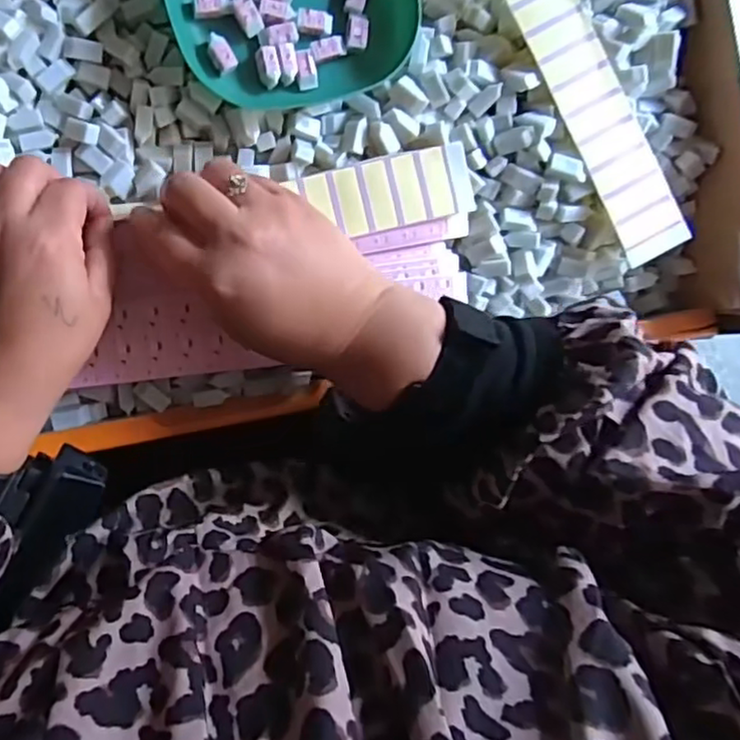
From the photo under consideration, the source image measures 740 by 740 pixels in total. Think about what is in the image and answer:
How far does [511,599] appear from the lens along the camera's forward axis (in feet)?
0.843

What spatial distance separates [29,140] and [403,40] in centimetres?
21.3

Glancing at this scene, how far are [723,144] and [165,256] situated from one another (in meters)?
0.340

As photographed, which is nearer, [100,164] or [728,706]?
[728,706]

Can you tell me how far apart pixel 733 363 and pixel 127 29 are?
3.492 ft

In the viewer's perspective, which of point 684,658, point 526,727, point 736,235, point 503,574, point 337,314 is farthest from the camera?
point 736,235

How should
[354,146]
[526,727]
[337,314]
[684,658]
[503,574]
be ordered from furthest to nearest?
[354,146]
[337,314]
[503,574]
[684,658]
[526,727]

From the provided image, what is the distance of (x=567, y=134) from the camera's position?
0.397 metres

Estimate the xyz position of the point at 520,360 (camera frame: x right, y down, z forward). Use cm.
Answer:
(6.3, -0.6, 31.7)

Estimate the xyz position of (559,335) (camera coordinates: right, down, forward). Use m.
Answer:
(0.081, -0.018, 0.326)

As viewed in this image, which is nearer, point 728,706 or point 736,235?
point 728,706

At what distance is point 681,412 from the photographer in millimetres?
311

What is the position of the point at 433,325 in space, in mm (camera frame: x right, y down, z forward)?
(25, -22, 313)

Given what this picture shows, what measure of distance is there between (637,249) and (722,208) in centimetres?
7.0

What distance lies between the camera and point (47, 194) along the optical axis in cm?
27.2

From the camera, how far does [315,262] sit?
303 millimetres

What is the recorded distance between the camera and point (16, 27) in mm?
297

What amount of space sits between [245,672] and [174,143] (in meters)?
0.271

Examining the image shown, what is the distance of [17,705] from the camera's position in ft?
0.670

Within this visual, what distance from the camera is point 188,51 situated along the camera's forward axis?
1.069ft

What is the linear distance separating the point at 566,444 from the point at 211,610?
0.163 metres

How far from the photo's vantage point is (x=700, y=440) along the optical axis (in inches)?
12.21

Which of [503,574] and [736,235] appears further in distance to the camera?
[736,235]
